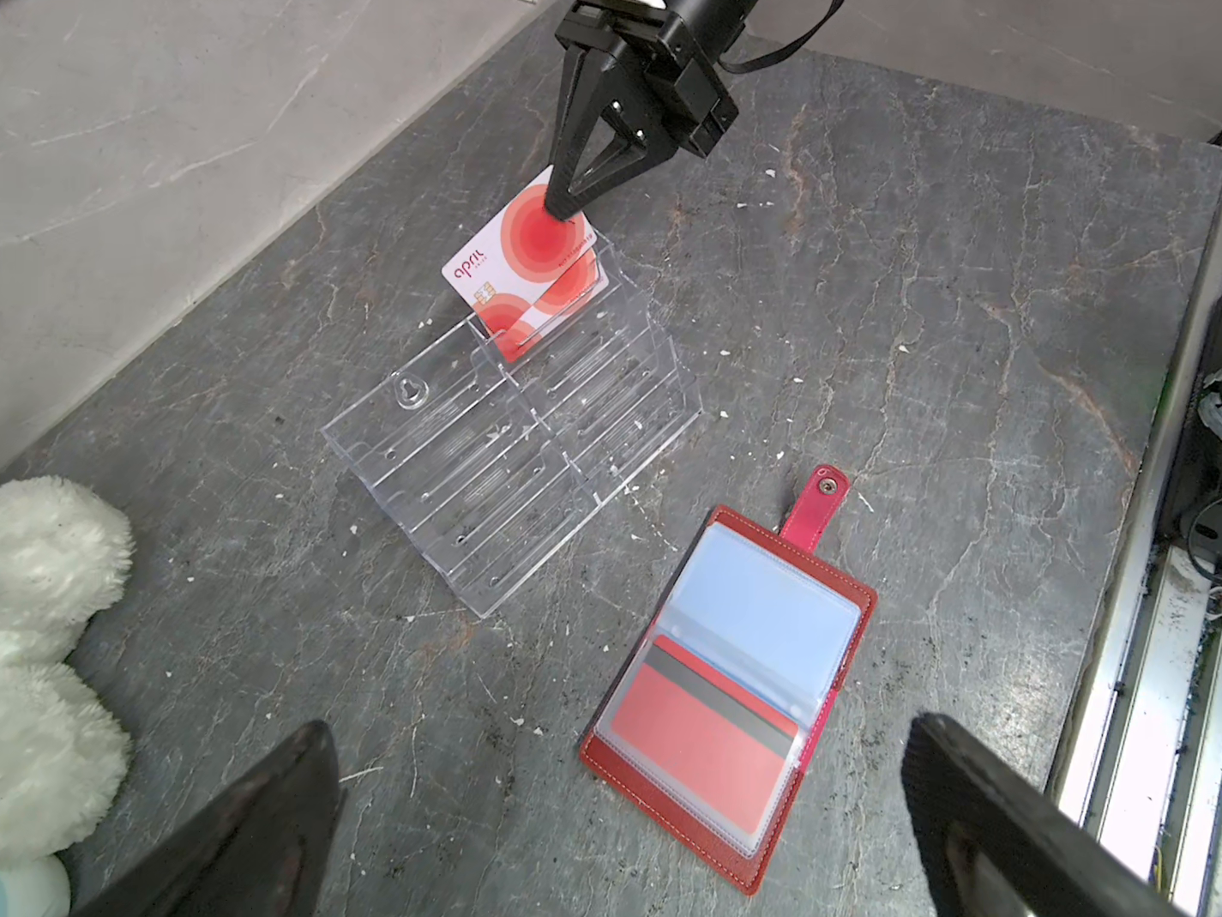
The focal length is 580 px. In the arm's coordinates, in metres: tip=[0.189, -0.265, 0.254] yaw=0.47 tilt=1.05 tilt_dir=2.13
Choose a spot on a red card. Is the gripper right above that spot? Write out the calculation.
Red card: pixel (694, 744)
Spot straight below the gripper: (688, 807)
Error right in the image ≈ 0.004 m
Error up in the image ≈ 0.026 m
Image right, in the arm's axes = (cos(yaw), sin(yaw)) = (cos(0.47), sin(0.47)) = (0.892, 0.453)
Image up, in the arm's axes = (-sin(yaw), cos(yaw)) = (-0.453, 0.892)
Move = error right * image right + error up * image up = 0.004 * (0.892, 0.453) + 0.026 * (-0.453, 0.892) = (-0.008, 0.025) m
Target = tip + move = (0.189, -0.265) + (-0.008, 0.025) = (0.181, -0.240) m
Length of the move = sqrt((-0.008)^2 + 0.025^2) = 0.026 m
Lined up (within 0.02 m)? 0.026 >= 0.02, so no
